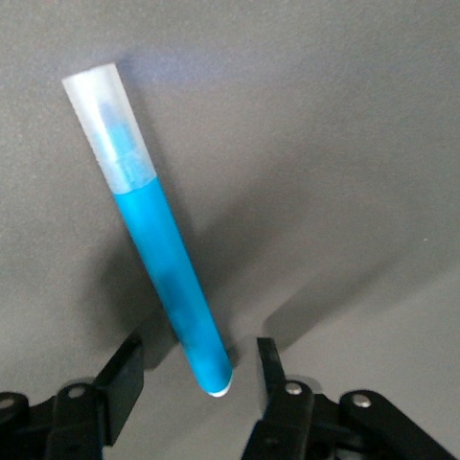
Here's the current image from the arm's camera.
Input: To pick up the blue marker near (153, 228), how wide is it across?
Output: 1.5 centimeters
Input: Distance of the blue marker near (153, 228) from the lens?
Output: 12.0 centimeters
